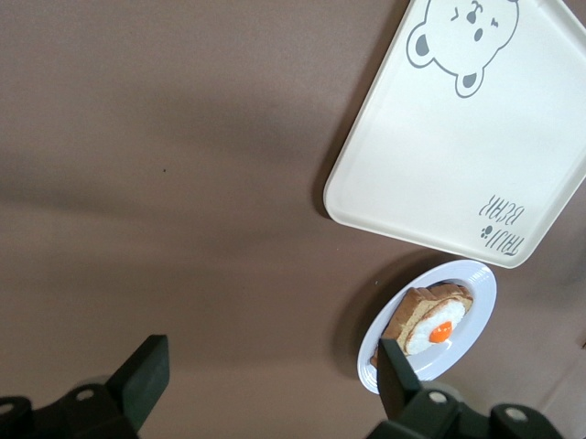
To bring the tool in line with the plate at (476, 319), nudge it right.
To be level with the plate at (476, 319), the gripper must still advance 12.7 inches.
